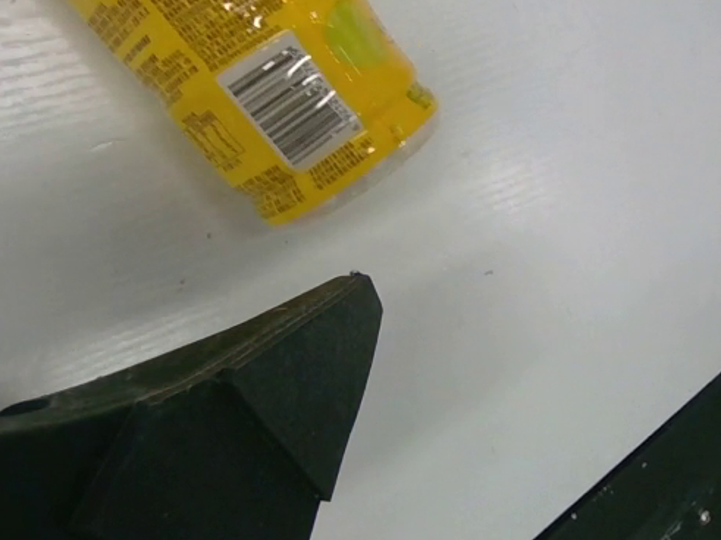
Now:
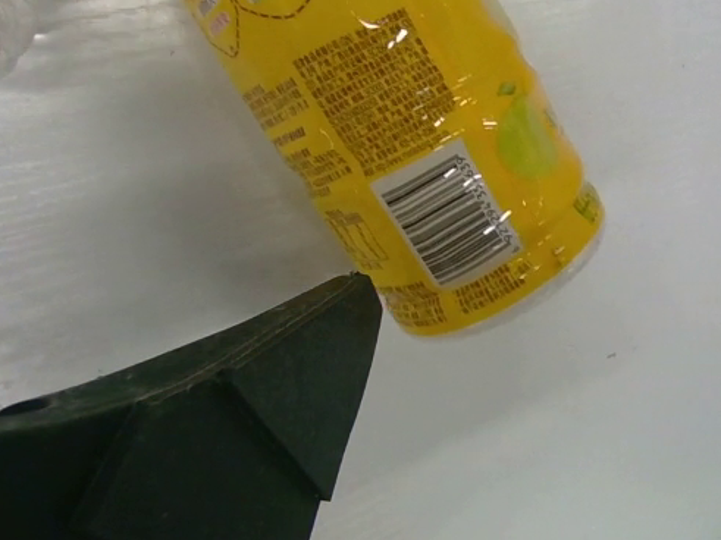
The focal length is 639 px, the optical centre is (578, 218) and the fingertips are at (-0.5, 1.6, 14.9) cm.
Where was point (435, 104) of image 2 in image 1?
[264, 3]
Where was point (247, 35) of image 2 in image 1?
out of view
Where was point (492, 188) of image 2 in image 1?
[327, 75]
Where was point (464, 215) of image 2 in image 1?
[306, 99]
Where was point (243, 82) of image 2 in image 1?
[85, 6]
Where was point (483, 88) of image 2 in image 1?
out of view
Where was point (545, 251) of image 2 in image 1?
[383, 129]
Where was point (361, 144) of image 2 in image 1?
[203, 42]
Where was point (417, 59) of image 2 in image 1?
out of view
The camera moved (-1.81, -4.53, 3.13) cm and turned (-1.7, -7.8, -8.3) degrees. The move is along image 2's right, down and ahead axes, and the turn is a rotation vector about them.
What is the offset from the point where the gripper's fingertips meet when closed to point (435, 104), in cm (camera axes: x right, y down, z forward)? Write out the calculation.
Match in image 1: (264, 3)
Lens distortion: small
Without the rotation = (264, 3) rotated by (1.7, 7.8, 8.3) degrees = (396, -42)
Shift in y = -42 - 104 = -146 px
Pixels from centre = -42 - 218 = -260 px
Depth = (focal length × move down - pixels from centre × move ahead) / shift = (639 × (-4.53) - (-260) × 3.13) / (-146) = (-2894.67 - (-813.8)) / (-146) = -2080.87 / (-146) = 14.3 cm
Right of the camera = (x - centre x) × depth / focal length = (435 - 578) × 14.3 / 639 = -3.2 cm
Down from the camera = (y - centre y) × depth / focal length = (104 - 218) × 14.3 / 639 = -2.6 cm
From the fingertips = (right, down, depth) - fingertips = (-3.2, -2.6, 14.3) - (-0.5, 1.6, 14.9) = (-2.7, -4.2, -0.6) cm
Between the fingers? no
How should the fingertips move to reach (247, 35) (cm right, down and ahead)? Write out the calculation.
Match in image 1: out of view, so can't triangulate
Depth ≈ 13.3 cm
Right of the camera = (x - centre x) × depth / focal length = (247 - 578) × 13.3 / 639 = -6.9 cm
Down from the camera = (y - centre y) × depth / focal length = (35 - 218) × 13.3 / 639 = -3.8 cm
From the fingertips = (right, down, depth) - fingertips = (-6.9, -3.8, 13.3) - (-0.5, 1.6, 14.9) = (-6.4, -5.4, -1.6) cm
Between the fingers? no
